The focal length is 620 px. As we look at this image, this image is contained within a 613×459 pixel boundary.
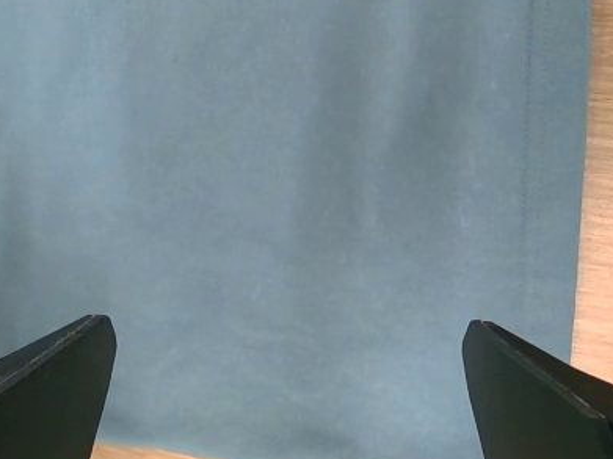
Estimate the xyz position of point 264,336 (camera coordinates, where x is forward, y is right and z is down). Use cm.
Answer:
(30.6, -2.1, 5.4)

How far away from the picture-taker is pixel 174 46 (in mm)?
291

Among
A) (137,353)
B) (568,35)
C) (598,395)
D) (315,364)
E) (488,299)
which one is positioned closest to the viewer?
(598,395)

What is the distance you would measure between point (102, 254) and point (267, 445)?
5.21 inches

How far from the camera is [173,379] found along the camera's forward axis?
0.323 meters

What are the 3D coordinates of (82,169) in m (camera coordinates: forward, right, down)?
(0.314, -0.115, -0.030)

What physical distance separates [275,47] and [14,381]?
0.215 metres

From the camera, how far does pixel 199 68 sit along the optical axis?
29.0cm

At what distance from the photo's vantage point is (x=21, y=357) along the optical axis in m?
0.107

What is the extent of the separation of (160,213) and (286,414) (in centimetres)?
12.0

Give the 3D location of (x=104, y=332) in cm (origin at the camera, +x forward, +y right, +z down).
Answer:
(14.0, -4.7, 2.4)

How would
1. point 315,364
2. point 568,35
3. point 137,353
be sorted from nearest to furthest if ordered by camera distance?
point 568,35, point 315,364, point 137,353

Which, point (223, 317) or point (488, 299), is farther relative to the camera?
point (223, 317)

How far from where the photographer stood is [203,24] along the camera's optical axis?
0.286 metres

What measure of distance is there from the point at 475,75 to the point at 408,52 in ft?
0.099

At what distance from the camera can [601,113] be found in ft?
0.829

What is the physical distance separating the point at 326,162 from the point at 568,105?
0.104 m

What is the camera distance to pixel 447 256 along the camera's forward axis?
0.277 m

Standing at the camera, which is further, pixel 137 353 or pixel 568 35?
pixel 137 353

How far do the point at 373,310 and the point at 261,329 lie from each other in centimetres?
5.8

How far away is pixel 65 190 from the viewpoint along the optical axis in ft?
1.046

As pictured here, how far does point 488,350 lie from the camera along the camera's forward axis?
0.129 m

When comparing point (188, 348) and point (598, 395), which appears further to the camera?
point (188, 348)
